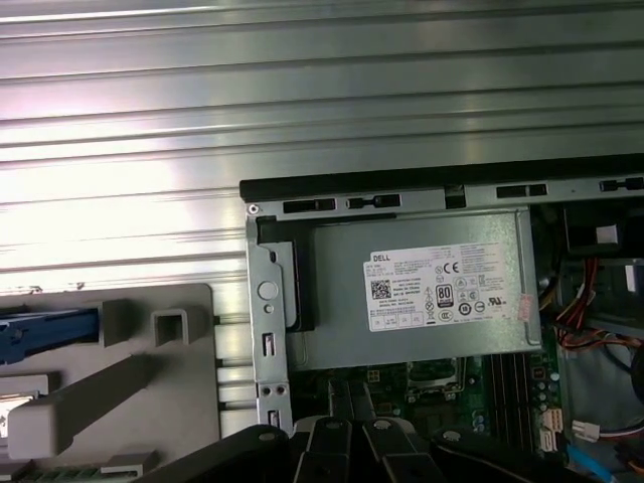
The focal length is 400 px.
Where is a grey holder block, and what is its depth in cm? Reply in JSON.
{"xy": [184, 324], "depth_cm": 32.6}
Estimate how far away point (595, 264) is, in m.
0.313
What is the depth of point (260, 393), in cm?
19.6
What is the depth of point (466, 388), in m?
0.350
